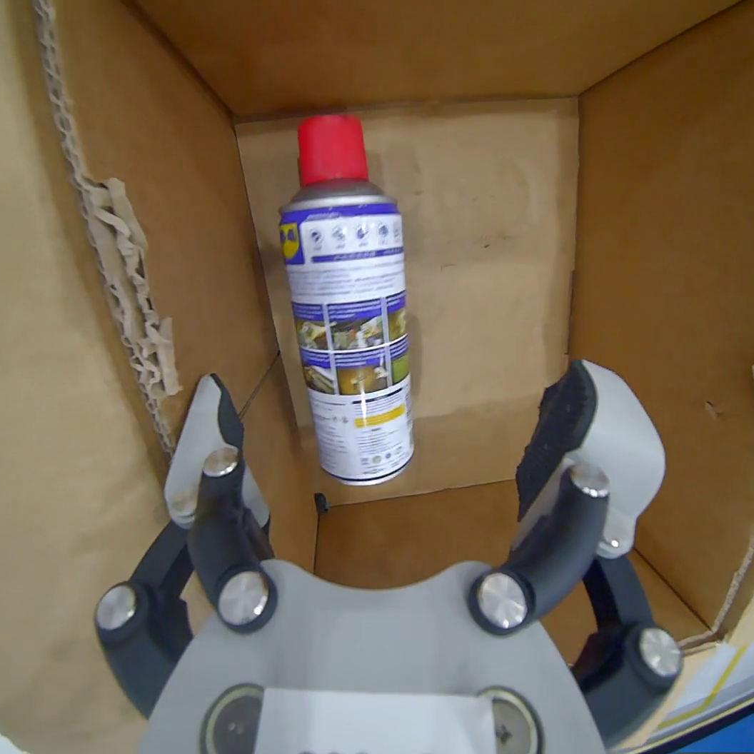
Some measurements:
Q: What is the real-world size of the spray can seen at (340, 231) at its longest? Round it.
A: My estimate is 19cm.
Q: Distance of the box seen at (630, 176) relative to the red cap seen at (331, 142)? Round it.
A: Best guess: 17cm.
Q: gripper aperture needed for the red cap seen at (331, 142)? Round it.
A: roughly 3cm
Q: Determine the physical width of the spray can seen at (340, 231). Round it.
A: Best guess: 6cm.
